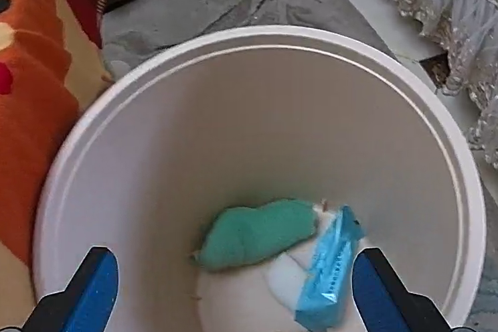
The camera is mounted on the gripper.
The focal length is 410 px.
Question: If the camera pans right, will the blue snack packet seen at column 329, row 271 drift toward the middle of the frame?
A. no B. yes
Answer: B

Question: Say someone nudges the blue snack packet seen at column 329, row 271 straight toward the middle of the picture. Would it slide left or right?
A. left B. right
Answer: A

